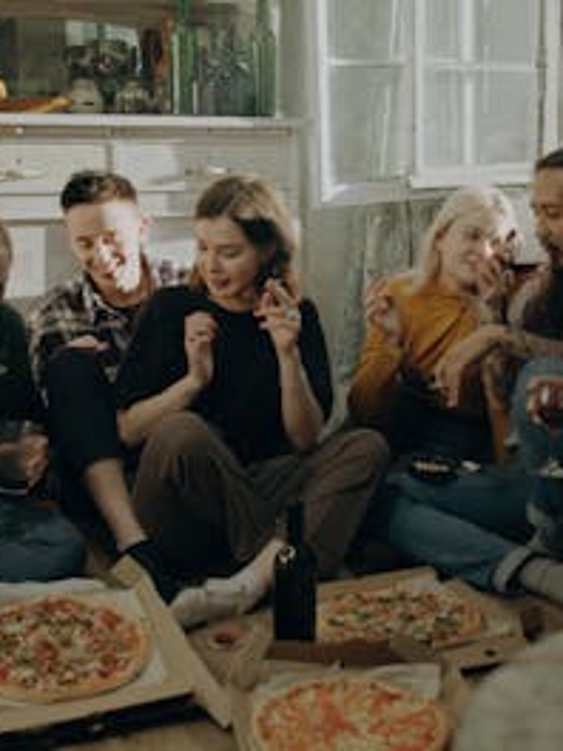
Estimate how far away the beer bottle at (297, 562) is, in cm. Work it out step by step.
Edge pixels: (294, 501), (294, 641)
True span: about 25.4 cm
Apparent span = 641 - 501 = 140 px
Focal length: about 1210 px
Distance = focal length * true span / apparent span = 1210 * 25.4 / 140 = 219.5 cm
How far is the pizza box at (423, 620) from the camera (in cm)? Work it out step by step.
Edge pixels: (318, 593), (524, 634)
True span: about 40.0 cm
Apparent span = sqrt((524 - 318)^2 + (634 - 593)^2) = 210 px
Distance = focal length * true span / apparent span = 1210 * 40.0 / 210 = 230.5 cm
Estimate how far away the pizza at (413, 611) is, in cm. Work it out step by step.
Edge pixels: (317, 618), (487, 618)
True span: about 32.1 cm
Apparent span = 487 - 317 = 170 px
Distance = focal length * true span / apparent span = 1210 * 32.1 / 170 = 228.5 cm
